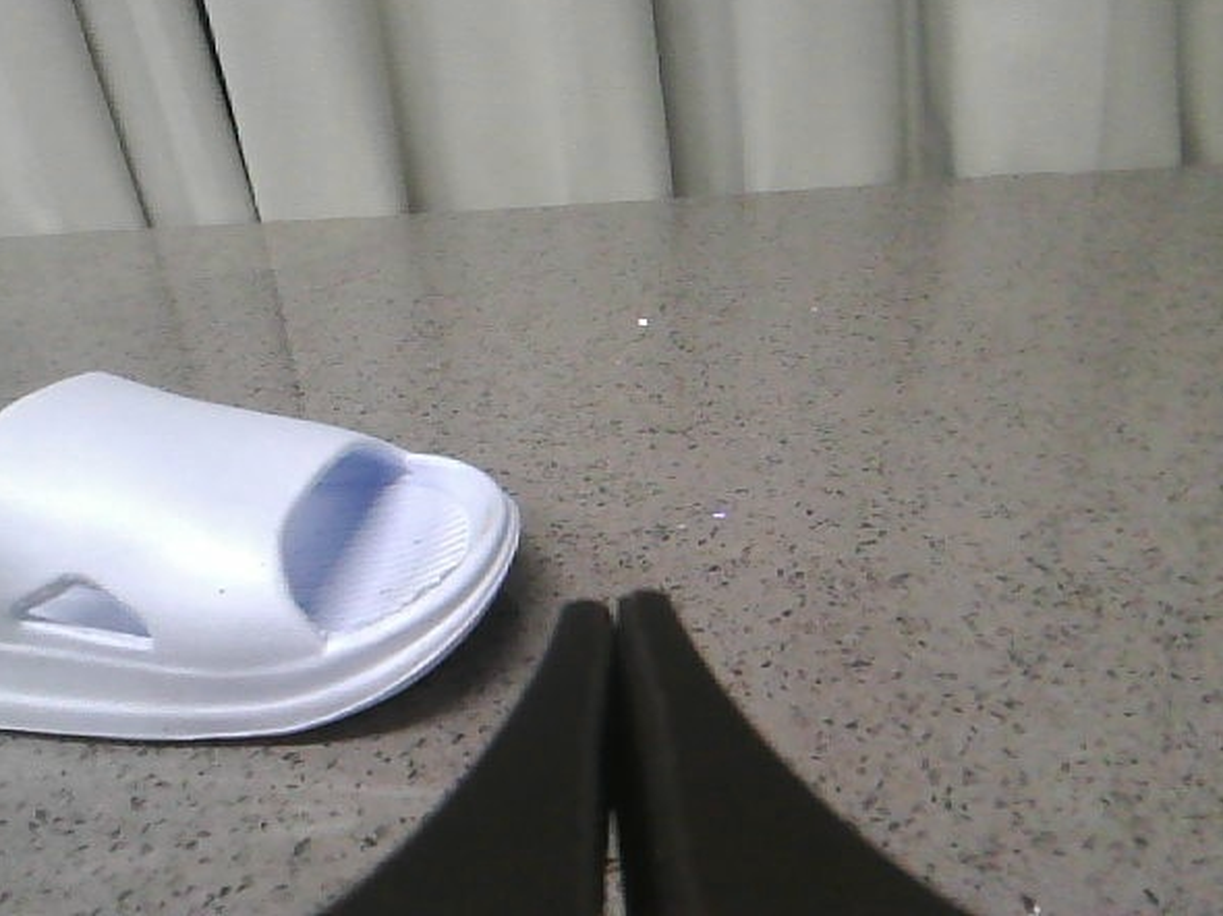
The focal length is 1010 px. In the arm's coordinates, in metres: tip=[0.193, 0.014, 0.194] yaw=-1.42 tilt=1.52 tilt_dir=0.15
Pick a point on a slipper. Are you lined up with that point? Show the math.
Slipper: pixel (179, 568)
Spot straight below the gripper: below the image
Error right in the image ≈ -0.099 m
Error up in the image ≈ 0.096 m
Image right, in the arm's axes = (cos(yaw), sin(yaw)) = (cos(-1.42), sin(-1.42)) = (0.150, -0.989)
Image up, in the arm's axes = (-sin(yaw), cos(yaw)) = (0.989, 0.150)
Move = error right × image right + error up × image up = -0.099 × (0.150, -0.989) + 0.096 × (0.989, 0.150) = (0.080, 0.112) m
Target = tip + move = (0.193, 0.014) + (0.080, 0.112) = (0.273, 0.126) m
Distance to move = √(0.080² + 0.112²) = 0.138 m
Lined up (within 0.02 m)? 0.138 ≥ 0.02, so no
